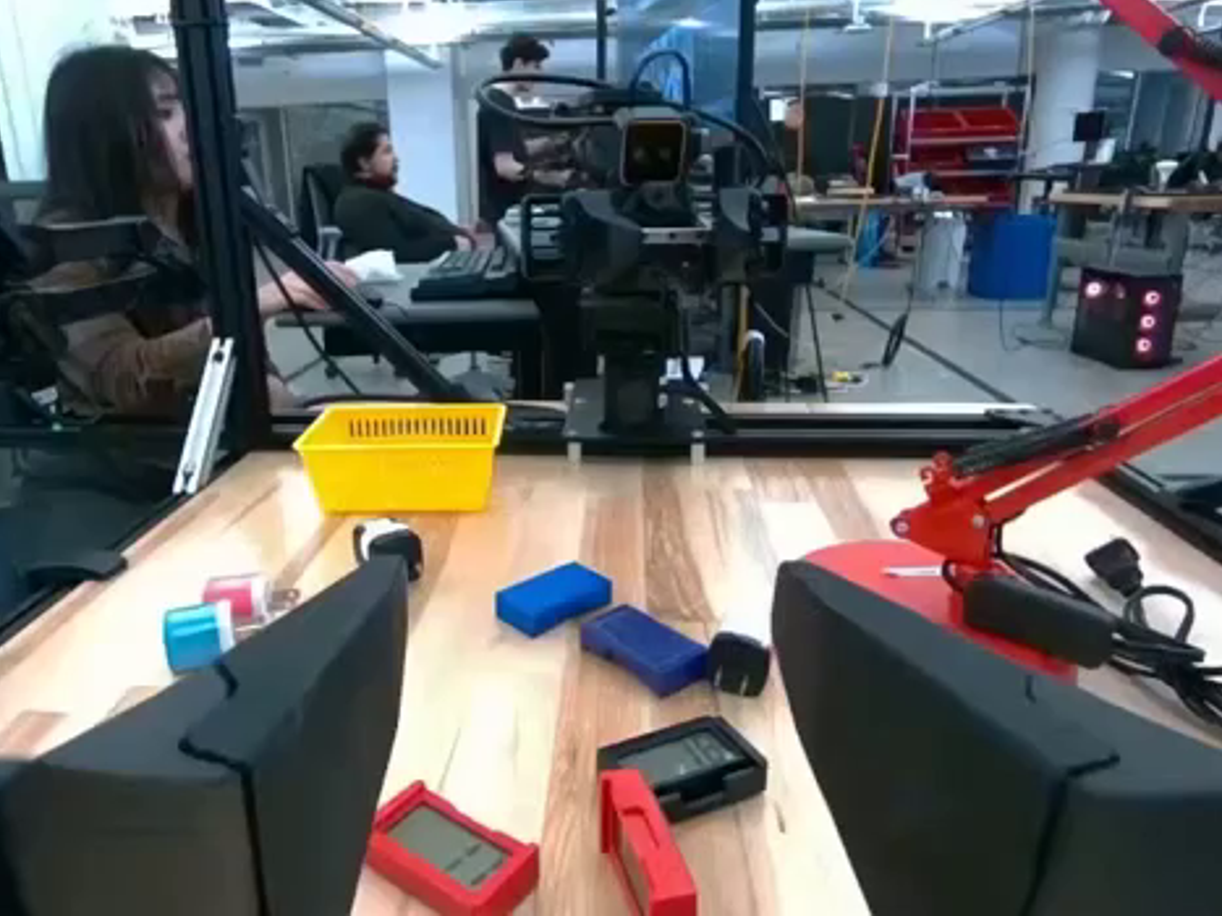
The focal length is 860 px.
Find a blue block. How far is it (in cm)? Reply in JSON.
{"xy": [561, 592], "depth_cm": 49.1}
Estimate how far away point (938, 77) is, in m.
3.954
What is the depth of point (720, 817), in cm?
33.8
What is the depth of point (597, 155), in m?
0.601
